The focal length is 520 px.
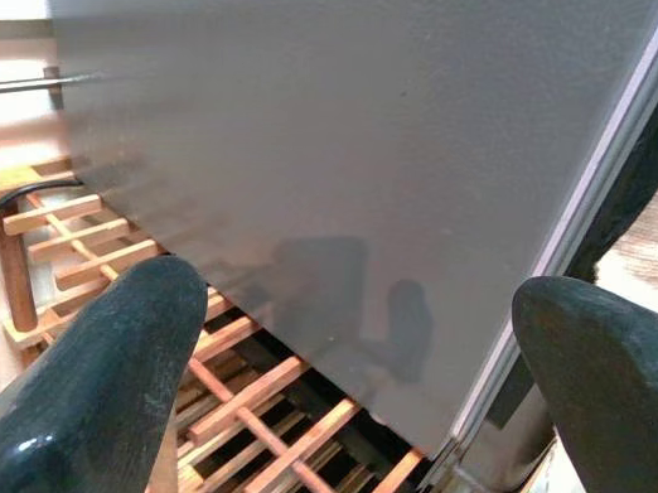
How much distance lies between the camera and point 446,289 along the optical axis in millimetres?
234

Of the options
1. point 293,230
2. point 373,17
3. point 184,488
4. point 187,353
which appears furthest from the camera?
point 184,488

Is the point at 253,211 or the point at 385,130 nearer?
the point at 385,130

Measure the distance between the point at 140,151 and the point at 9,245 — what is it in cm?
19.4

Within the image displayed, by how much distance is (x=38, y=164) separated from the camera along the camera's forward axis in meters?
0.489

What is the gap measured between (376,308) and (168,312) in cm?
19.7

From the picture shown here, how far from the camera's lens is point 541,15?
16.9cm

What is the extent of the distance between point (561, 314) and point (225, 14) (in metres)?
0.243

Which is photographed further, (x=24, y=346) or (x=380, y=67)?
(x=24, y=346)

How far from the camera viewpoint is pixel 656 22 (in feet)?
0.494

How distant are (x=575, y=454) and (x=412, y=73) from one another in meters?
0.162

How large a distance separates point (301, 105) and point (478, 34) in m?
0.097

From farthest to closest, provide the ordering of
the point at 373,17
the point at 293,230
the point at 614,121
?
the point at 293,230, the point at 373,17, the point at 614,121

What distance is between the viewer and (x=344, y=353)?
0.992 feet

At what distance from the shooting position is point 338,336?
0.300 metres

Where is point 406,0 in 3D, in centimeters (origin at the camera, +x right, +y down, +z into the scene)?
(3.0, -9.5, 19.8)

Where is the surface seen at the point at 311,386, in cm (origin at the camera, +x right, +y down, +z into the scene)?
(-1.1, 9.3, 34.0)

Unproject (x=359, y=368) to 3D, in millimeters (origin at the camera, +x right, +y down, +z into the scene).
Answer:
(18, 71, 298)

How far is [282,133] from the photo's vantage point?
0.271 metres

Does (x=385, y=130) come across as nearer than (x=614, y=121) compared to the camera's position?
No

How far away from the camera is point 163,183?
380mm

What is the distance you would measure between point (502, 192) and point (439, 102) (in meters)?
0.043

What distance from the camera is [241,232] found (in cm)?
33.1
